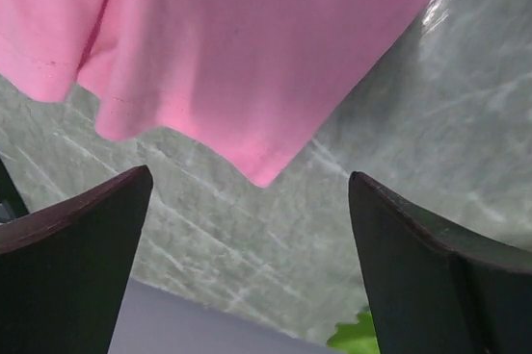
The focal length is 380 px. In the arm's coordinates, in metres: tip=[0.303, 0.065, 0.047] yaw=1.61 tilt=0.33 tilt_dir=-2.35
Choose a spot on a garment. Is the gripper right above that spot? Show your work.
Garment: pixel (221, 21)
Spot straight below the gripper: (268, 129)
Error right in the picture ≈ -0.020 m
Error up in the picture ≈ 0.050 m
Picture right, in the arm's axes = (cos(yaw), sin(yaw)) = (cos(1.61), sin(1.61)) = (-0.039, 0.999)
Picture up, in the arm's axes = (-sin(yaw), cos(yaw)) = (-0.999, -0.039)
Move = error right * picture right + error up * picture up = -0.020 * (-0.039, 0.999) + 0.050 * (-0.999, -0.039) = (-0.049, -0.022) m
New position = tip + move = (0.303, 0.065) + (-0.049, -0.022) = (0.254, 0.043) m
Length of the move = sqrt((-0.049)^2 + (-0.022)^2) = 0.054 m
Lined up (within 0.02 m)? 0.054 >= 0.02, so no
